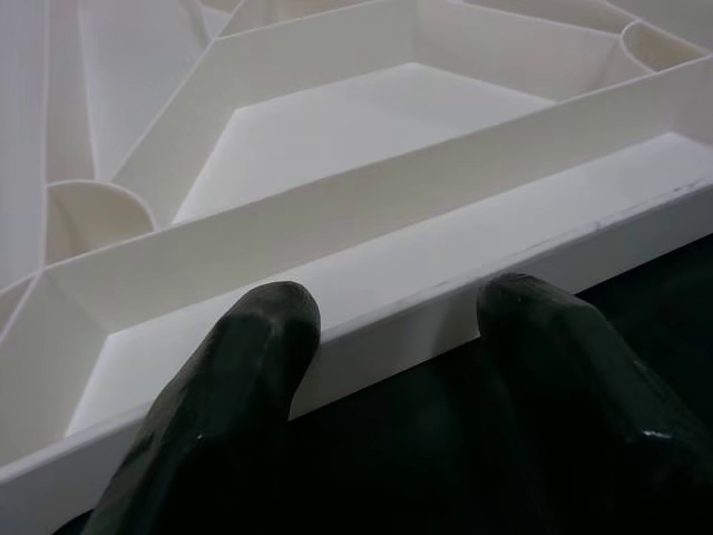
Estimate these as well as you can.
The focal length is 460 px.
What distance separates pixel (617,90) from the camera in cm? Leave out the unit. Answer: 16.3
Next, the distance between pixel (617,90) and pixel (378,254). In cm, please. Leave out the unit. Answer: 10.7
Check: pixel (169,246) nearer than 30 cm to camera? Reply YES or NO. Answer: YES
